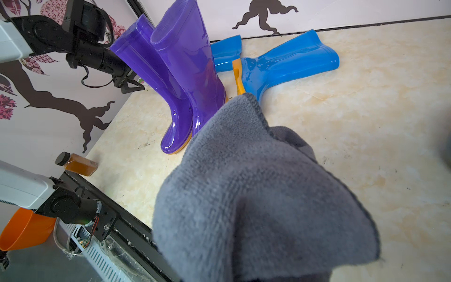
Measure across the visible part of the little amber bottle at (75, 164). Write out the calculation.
Actual size ≈ 5.3 cm
Edge pixels: (73, 171), (79, 156)
Apparent size = sqrt((79 - 73)^2 + (171 - 156)^2) = 16 px
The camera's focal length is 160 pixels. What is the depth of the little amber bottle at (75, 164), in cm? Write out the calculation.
Depth = focal length * actual size / apparent size = 160 * 5.3 / 16 = 53.0 cm
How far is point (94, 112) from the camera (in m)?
0.709
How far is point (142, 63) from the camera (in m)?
0.381
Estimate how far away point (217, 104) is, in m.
0.451
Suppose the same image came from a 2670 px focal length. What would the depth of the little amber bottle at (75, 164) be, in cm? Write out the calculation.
Depth = focal length * actual size / apparent size = 2670 * 5.3 / 16 = 884.4 cm
